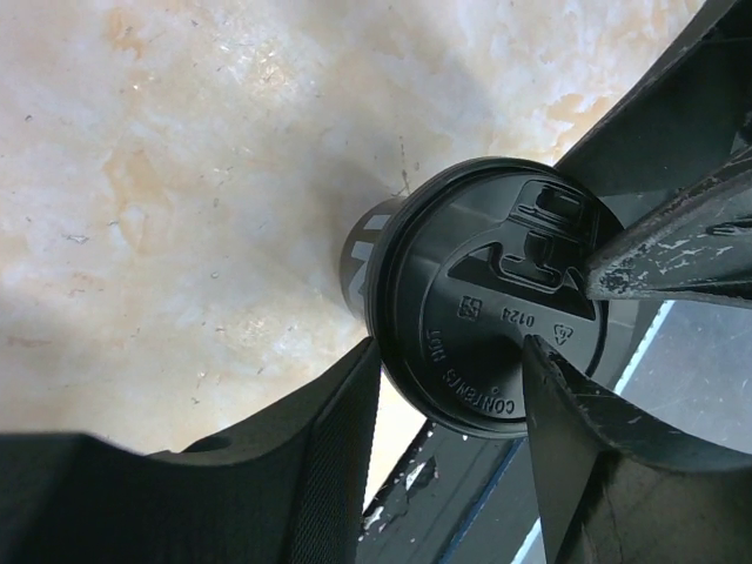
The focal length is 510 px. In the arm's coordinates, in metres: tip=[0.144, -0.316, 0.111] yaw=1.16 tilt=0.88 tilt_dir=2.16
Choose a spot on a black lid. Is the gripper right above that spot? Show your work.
Black lid: pixel (492, 234)
Spot straight below the gripper: (451, 348)
Offset right in the image ~ 0.013 m
Offset up in the image ~ 0.033 m
Image right, in the arm's axes = (cos(yaw), sin(yaw)) = (cos(1.16), sin(1.16)) = (0.399, 0.917)
Image up, in the arm's axes = (-sin(yaw), cos(yaw)) = (-0.917, 0.399)
Move = offset right * image right + offset up * image up = 0.013 * (0.399, 0.917) + 0.033 * (-0.917, 0.399) = (-0.025, 0.025) m
Goal = tip + move = (0.144, -0.316) + (-0.025, 0.025) = (0.119, -0.291) m
Distance to move = sqrt((-0.025)**2 + 0.025**2) = 0.035 m
Lined up (within 0.02 m)? 0.035 >= 0.02, so no
